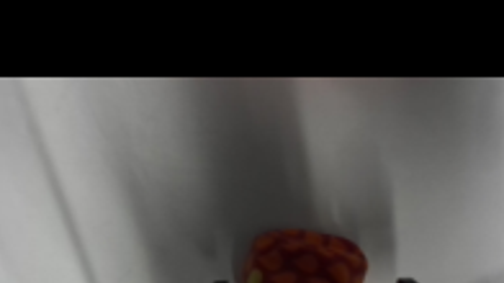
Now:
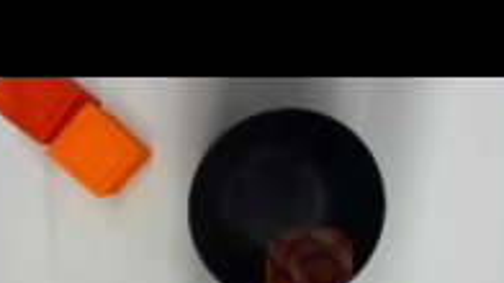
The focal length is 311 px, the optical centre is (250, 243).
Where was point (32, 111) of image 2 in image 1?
out of view
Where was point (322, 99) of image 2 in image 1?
out of view
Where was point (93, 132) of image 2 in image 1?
out of view
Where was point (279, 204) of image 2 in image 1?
out of view
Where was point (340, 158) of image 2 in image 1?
out of view
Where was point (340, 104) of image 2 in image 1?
out of view
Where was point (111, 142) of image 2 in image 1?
out of view
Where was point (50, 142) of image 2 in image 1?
out of view
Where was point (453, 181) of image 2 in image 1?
out of view
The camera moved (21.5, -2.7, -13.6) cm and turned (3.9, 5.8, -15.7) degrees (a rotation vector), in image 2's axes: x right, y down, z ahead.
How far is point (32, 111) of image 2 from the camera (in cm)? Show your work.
In image 1: out of view, so can't triangulate
Depth ≈ 24.8 cm
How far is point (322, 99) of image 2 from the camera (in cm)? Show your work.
In image 1: out of view, so can't triangulate
Depth ≈ 31.6 cm
